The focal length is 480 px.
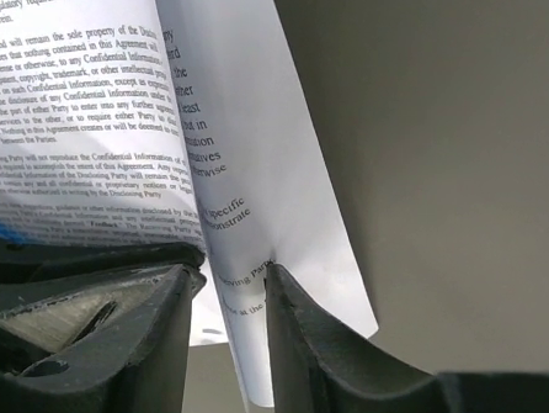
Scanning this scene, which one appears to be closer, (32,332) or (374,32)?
(374,32)

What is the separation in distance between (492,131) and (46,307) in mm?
163

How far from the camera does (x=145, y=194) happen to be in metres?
0.20

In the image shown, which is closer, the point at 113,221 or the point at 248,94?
the point at 248,94

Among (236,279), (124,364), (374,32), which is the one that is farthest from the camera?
(236,279)

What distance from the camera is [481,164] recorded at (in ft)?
0.49

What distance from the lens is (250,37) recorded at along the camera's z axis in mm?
147

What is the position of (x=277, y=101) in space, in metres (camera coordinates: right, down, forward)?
(0.001, -0.034, 0.157)

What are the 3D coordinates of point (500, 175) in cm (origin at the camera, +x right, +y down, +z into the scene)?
(6.8, -0.9, 15.0)

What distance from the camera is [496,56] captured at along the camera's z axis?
0.430ft

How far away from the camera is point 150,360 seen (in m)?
0.08

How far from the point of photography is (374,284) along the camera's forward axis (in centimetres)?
19.0

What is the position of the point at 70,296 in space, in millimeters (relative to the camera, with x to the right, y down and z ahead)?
(-76, 34, 178)

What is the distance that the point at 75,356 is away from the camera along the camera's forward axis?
0.08m

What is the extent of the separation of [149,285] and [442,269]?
0.11 meters

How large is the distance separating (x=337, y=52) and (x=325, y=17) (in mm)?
10

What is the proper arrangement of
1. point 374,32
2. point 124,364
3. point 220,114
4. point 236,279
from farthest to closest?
point 236,279, point 220,114, point 374,32, point 124,364

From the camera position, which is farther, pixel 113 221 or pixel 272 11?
pixel 113 221

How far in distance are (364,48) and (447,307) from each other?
0.336 ft

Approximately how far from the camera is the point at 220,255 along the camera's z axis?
0.675ft

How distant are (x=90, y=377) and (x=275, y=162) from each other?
11.4 cm

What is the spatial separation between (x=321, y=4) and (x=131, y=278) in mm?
120

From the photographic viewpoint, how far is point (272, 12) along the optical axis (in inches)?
5.53
